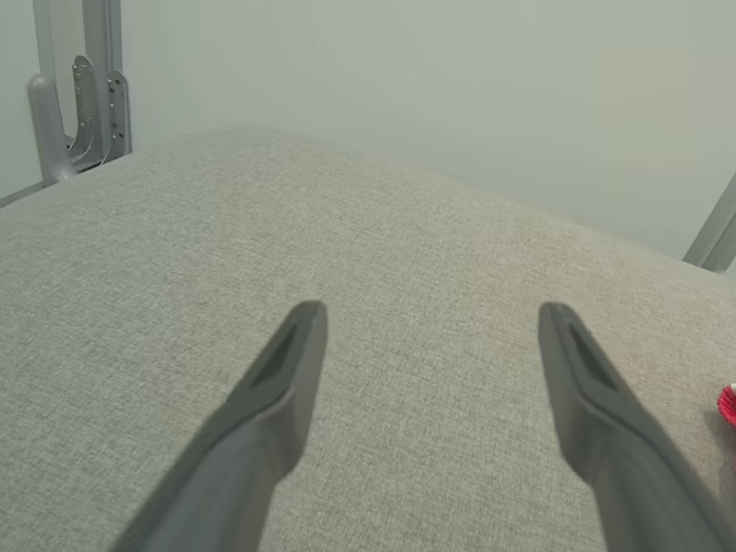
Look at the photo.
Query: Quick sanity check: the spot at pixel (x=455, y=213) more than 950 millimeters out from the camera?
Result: No
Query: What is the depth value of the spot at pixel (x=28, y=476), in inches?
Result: 8.0 inches
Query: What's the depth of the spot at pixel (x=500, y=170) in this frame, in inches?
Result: 31.0 inches
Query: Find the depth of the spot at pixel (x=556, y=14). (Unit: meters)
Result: 0.669 meters
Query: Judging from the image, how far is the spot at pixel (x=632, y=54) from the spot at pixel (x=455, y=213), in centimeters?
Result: 43.0 centimeters
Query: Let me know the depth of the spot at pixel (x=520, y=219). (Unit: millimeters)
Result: 450 millimeters
